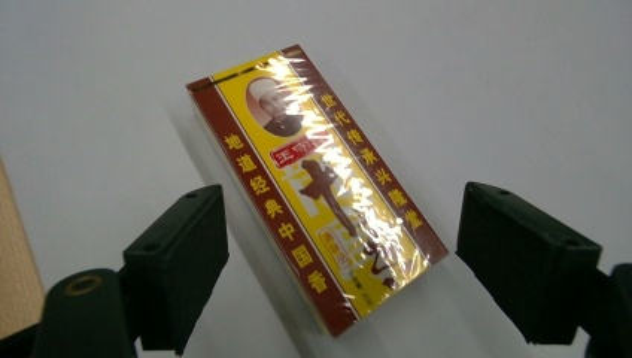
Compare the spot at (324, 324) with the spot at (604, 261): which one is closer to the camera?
the spot at (324, 324)
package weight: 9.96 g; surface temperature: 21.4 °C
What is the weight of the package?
9.96 g
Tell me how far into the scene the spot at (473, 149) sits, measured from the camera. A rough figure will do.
187 millimeters
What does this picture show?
A shiny, wrapped yellow and maroon package with Chinese writing lies on a pale surface between your two black gripper fingers.
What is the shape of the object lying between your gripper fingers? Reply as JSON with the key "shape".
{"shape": "rectangular box"}
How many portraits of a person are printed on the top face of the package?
Just one
